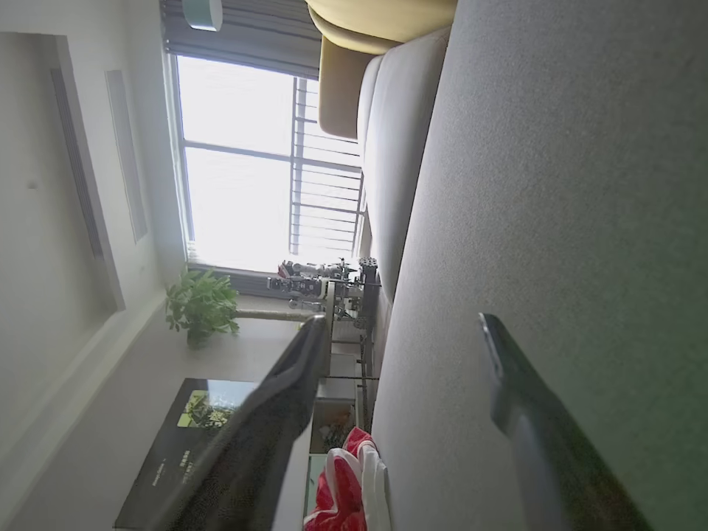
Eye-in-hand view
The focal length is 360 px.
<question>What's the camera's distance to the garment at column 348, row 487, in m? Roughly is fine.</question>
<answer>0.5m</answer>
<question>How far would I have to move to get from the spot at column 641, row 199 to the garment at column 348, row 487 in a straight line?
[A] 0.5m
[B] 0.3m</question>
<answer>[A] 0.5m</answer>
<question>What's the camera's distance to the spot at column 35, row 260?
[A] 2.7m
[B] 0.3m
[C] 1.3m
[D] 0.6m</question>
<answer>[A] 2.7m</answer>
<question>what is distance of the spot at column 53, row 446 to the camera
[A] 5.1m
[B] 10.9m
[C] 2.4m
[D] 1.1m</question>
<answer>[C] 2.4m</answer>
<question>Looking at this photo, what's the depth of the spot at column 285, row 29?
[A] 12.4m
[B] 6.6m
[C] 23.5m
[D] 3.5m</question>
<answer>[D] 3.5m</answer>
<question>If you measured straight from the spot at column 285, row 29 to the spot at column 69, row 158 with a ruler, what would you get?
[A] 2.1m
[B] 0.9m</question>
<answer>[A] 2.1m</answer>
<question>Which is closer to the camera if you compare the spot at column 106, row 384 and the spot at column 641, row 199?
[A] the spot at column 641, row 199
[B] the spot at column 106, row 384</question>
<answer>[A] the spot at column 641, row 199</answer>
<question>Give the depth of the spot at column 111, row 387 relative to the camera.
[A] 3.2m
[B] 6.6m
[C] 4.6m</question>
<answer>[A] 3.2m</answer>
